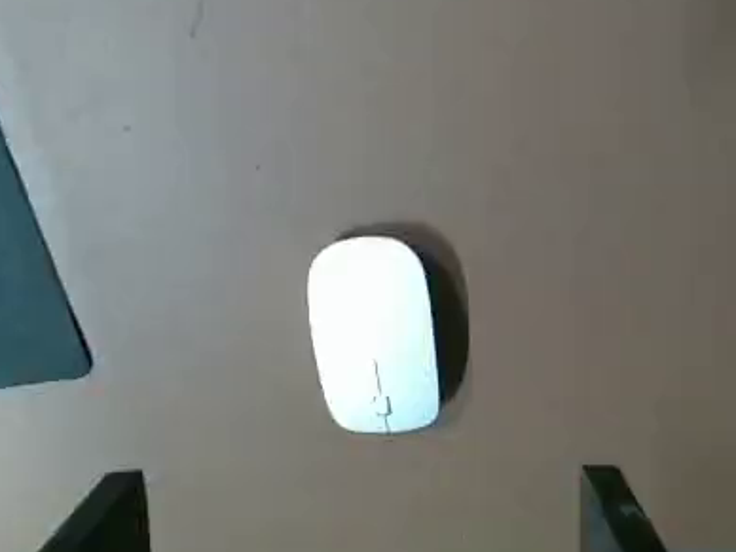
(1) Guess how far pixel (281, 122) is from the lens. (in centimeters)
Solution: about 32.3 centimeters
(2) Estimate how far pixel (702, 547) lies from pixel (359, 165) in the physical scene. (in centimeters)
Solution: about 30.5 centimeters
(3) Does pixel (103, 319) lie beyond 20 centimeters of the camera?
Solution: yes
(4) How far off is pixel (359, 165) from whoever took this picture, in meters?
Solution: about 0.330 meters
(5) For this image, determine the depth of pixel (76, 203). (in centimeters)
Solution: about 34.9 centimeters
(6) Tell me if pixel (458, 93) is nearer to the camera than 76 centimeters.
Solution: yes
